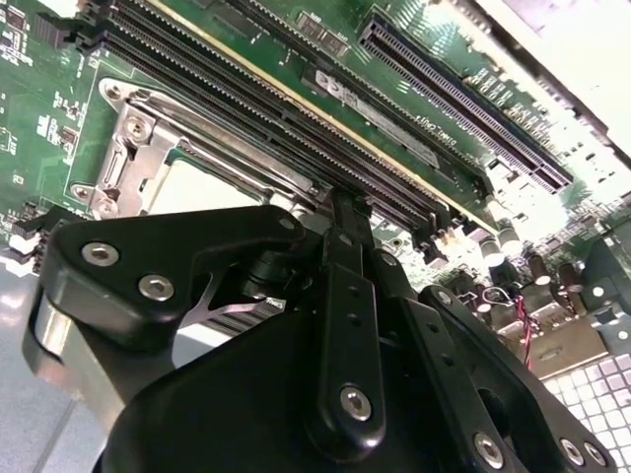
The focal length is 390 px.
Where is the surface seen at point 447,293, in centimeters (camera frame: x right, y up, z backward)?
(4.2, -1.9, -12.4)

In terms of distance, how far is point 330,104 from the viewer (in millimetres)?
105

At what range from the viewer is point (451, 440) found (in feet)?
0.213

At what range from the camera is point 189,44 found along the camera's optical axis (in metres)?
0.120

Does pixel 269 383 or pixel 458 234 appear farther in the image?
pixel 458 234

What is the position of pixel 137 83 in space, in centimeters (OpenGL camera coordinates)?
(-6.1, 5.2, -13.3)

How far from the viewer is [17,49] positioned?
0.128 metres

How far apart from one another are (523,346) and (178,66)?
0.629ft

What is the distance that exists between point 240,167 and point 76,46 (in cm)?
6.2

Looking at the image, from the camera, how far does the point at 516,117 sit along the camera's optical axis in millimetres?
130

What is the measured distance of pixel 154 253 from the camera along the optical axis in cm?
7.9

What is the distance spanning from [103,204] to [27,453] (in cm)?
10.7

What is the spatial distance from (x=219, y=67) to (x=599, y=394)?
18.8 centimetres

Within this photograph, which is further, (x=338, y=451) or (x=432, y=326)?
(x=432, y=326)

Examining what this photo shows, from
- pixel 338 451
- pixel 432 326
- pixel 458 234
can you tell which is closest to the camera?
pixel 338 451

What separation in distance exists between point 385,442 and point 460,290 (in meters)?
0.131

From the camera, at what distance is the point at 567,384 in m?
0.165

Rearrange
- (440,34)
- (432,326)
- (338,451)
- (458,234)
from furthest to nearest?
(458,234) → (440,34) → (432,326) → (338,451)

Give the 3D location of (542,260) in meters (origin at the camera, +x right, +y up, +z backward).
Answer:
(0.100, -0.011, -0.170)

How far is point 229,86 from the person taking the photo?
126 mm

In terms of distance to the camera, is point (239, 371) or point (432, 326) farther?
point (432, 326)

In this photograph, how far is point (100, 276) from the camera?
0.068 metres

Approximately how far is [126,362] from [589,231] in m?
0.175
